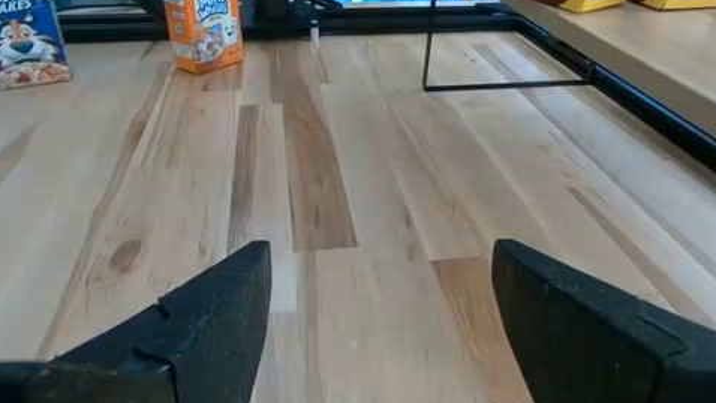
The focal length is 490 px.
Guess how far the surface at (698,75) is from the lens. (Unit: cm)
20.7 centimetres
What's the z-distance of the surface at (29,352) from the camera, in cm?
25.4 centimetres
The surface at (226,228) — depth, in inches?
13.5 inches
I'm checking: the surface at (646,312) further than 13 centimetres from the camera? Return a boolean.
false
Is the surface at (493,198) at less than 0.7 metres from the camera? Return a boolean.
true
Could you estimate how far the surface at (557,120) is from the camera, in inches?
19.5 inches
